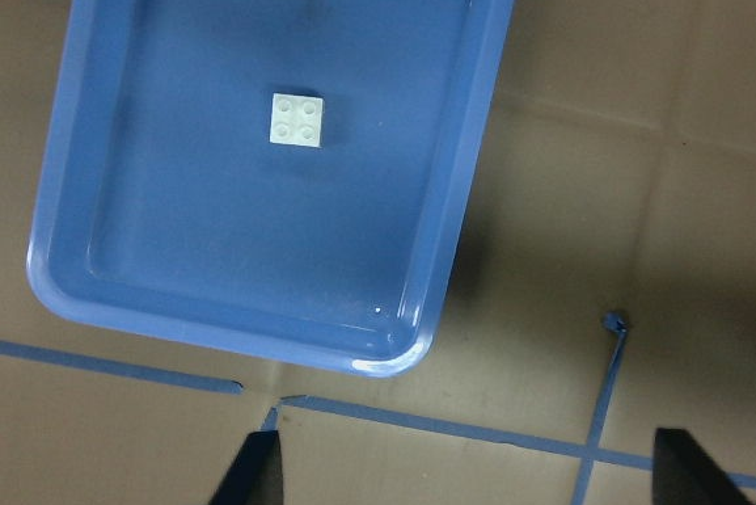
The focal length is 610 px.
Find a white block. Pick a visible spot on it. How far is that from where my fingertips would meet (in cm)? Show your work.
Where the fingertips would meet: pixel (469, 437), depth ≈ 16.0 cm
White block: pixel (298, 114), depth ≈ 39.5 cm
Ahead = object depth - fingertip depth = 39.5 - 16.0 = 23.5 cm
Right of the fingertips ≈ -9.3 cm
Down from the fingertips ≈ -12.5 cm
Total distance = √(ahead² + right² + down²) = √(23.5² + (-9.3)² + (-12.5)²) = 28.2 cm
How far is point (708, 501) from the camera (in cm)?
11.7
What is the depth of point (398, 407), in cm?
44.2
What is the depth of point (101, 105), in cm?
39.4
